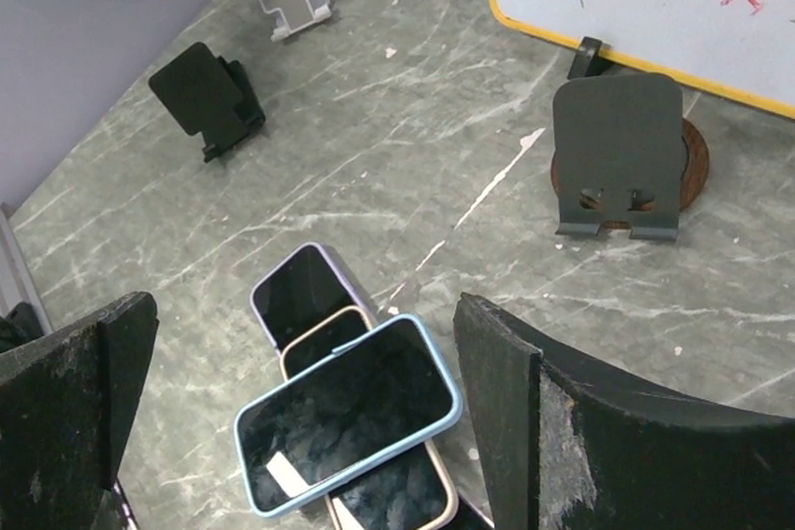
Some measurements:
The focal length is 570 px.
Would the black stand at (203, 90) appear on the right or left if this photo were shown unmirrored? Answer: Left.
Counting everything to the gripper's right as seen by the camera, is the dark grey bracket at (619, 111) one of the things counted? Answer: Yes.
